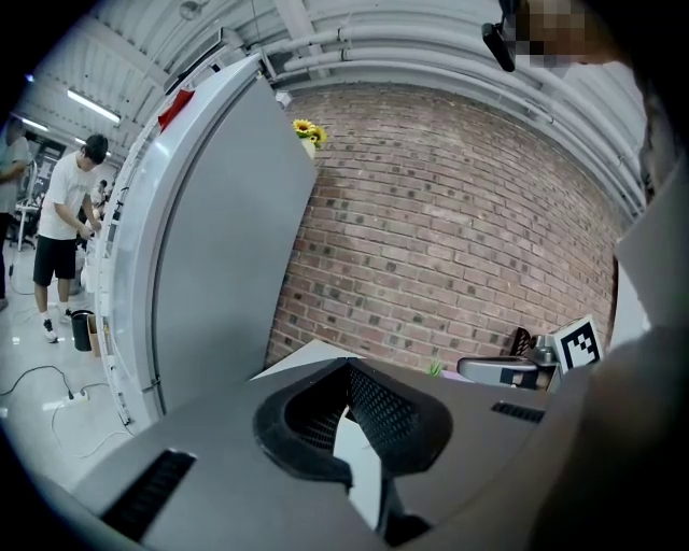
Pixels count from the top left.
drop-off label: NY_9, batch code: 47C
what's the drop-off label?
NY_9
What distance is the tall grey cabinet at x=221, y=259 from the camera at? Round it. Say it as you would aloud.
thirty-seven centimetres
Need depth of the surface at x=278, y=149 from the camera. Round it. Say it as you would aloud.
forty-two centimetres
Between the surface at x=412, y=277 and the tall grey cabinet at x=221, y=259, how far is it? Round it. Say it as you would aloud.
sixty-eight centimetres
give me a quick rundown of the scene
A wide fisheye view shows a black gripper in front of a brick wall, with a big grey appliance or cabinet on the left and sunflowers behind it. A person in a white top and black shorts stands in a bright room at far left, and part of another person is close by at the upper right. A black-and-white square marker sits near some items at the lower right.
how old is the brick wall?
can't tell from the photo
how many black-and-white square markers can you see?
There's one black-and-white square marker in view.
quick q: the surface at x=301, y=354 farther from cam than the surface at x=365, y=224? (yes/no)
no
